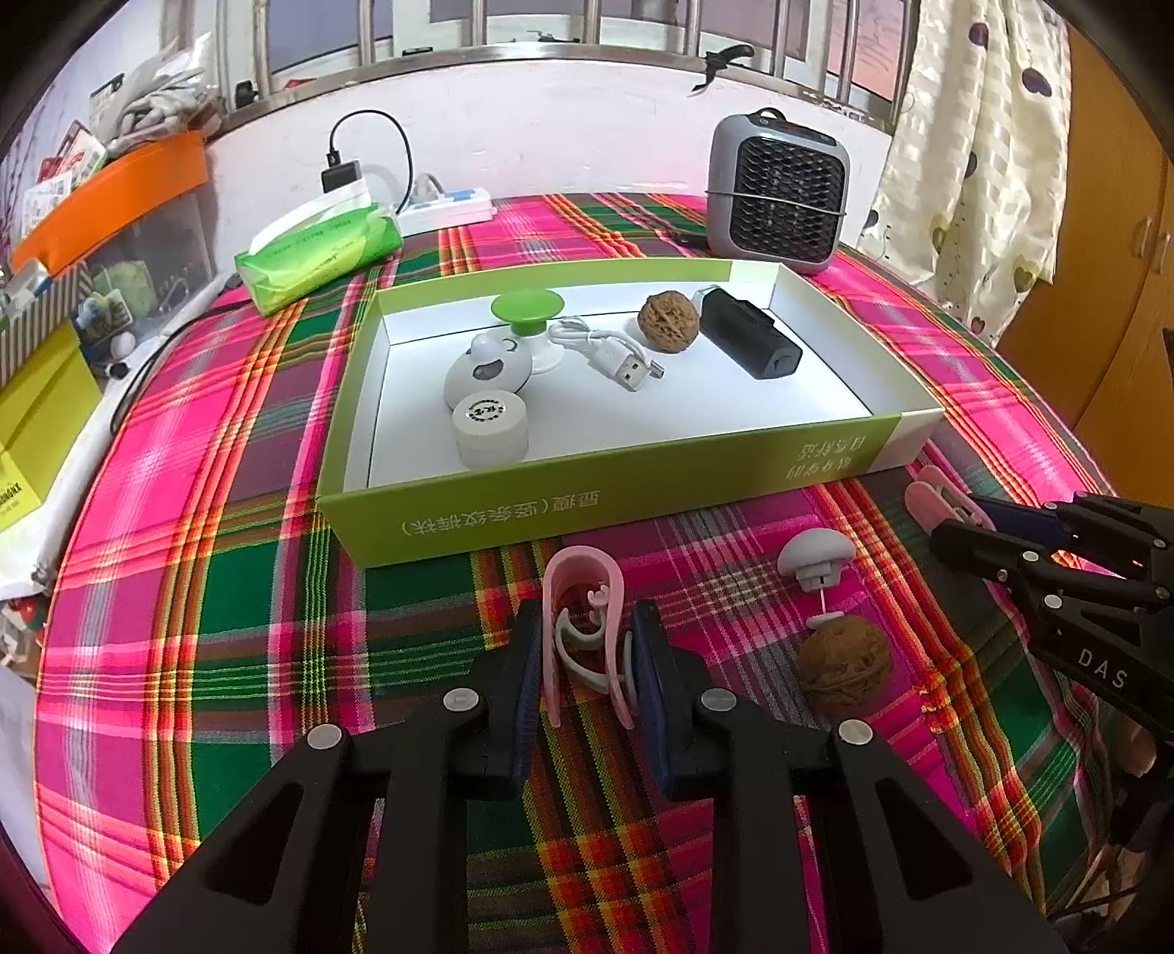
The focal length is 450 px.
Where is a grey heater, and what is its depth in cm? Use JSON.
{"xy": [776, 203], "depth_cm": 27.0}
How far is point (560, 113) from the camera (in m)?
0.410
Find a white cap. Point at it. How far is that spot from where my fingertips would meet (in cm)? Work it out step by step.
Where the fingertips would meet: pixel (586, 616), depth ≈ 13.1 cm
White cap: pixel (491, 425), depth ≈ 15.1 cm
Ahead = object depth − fingertip depth = 15.1 − 13.1 = 2.0 cm
Right of the fingertips ≈ -3.2 cm
Down from the fingertips ≈ -6.0 cm
Total distance = √(ahead² + right² + down²) = √(2.0² + (-3.2)² + (-6.0)²) = 7.1 cm
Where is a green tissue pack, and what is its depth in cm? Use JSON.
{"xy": [303, 260], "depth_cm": 26.8}
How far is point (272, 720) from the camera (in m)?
0.101
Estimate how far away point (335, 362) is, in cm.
21.8
